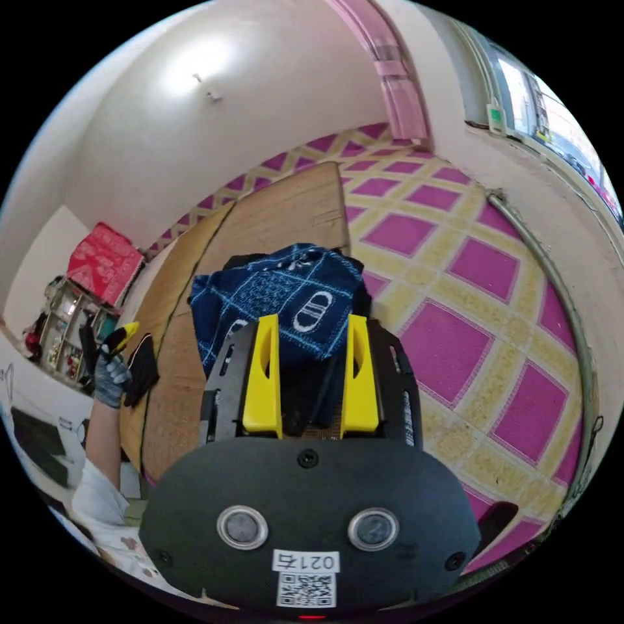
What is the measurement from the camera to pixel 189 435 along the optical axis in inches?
14.45

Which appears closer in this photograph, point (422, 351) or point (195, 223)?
point (422, 351)

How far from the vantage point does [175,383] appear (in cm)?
48.3

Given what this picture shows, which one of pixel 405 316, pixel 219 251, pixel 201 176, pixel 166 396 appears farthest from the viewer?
pixel 201 176

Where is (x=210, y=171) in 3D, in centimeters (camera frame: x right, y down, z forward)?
(-97.9, -137.5, 123.9)

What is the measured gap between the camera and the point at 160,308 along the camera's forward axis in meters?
0.829

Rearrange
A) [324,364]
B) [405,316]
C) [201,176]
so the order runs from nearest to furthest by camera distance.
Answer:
[324,364], [405,316], [201,176]

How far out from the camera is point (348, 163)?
817mm

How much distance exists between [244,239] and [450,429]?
91.4cm

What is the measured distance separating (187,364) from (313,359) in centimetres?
50.3

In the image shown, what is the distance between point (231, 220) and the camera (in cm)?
99.5

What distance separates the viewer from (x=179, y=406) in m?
0.431

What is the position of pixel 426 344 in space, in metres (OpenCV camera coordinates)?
(0.202, 0.047, 0.293)

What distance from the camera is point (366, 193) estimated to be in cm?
59.0

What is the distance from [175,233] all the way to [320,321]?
2.488 metres

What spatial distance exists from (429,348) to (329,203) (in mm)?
615

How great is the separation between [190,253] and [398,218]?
1.248m

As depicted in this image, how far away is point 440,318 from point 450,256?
6.59 inches

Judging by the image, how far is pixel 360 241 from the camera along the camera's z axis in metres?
0.473

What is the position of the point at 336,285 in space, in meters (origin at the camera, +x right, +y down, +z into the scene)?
(0.031, -0.045, 0.253)

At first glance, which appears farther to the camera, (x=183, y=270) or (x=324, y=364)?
(x=183, y=270)

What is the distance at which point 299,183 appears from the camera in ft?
2.812

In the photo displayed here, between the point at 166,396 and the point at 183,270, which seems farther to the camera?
the point at 183,270
